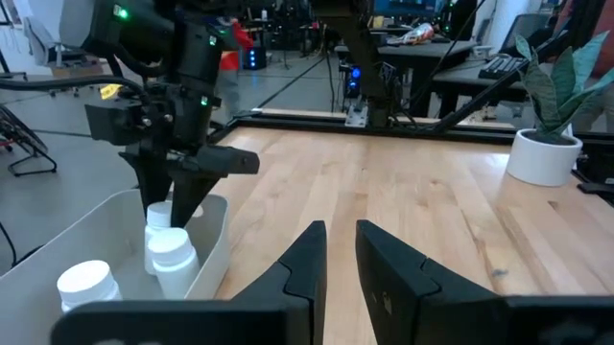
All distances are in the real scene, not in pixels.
Q1. Could you work out the distance between pixel column 391, row 298 and pixel column 204, row 172? Answer in a sentence.
A1. The real-world distance between pixel column 391, row 298 and pixel column 204, row 172 is approximately 9.4 inches.

Q2. Is pixel column 240, row 283 more in the foreground than pixel column 70, row 271?
A2. Nope

Q3. Depth-wise, pixel column 496, row 246 or pixel column 369, row 62: which comes first? Answer in a sentence.
A3. Between pixel column 369, row 62 and pixel column 496, row 246, the nearer to the camera turns out to be pixel column 496, row 246.

Q4. Find which of pixel column 391, row 298 and pixel column 204, row 172 lies farther from the camera. Answer in a sentence.
A4. Given pixel column 391, row 298 and pixel column 204, row 172, the farther one from the lens is pixel column 204, row 172.

Q5. Does the gap between the lens and pixel column 172, row 245 exceed 20 inches?
A5. Nope

Q6. Now find how far pixel column 240, row 283 is from pixel column 496, row 246. Answer in a sentence.
A6. Between pixel column 496, row 246 and pixel column 240, row 283, the distance is 12.9 inches.

